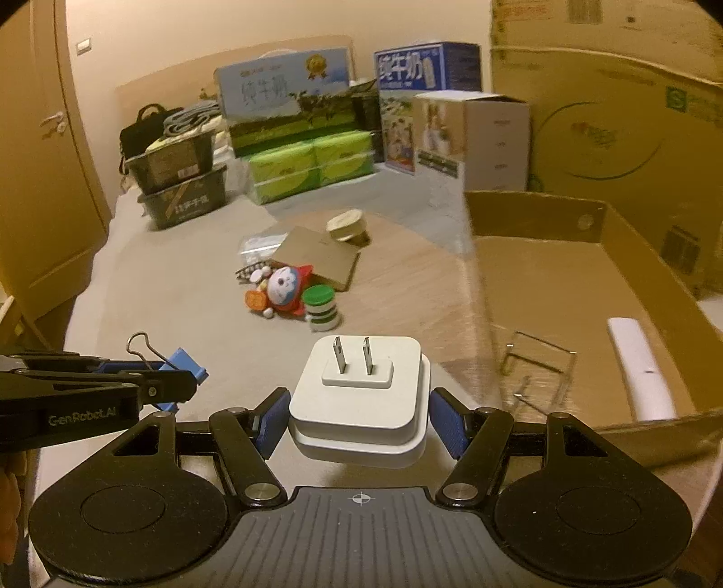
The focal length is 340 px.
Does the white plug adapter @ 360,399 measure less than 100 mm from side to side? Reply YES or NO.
YES
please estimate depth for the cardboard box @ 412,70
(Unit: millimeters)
496 mm
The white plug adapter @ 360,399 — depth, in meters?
0.120 m
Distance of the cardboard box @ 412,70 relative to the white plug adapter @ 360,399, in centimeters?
61.1 cm
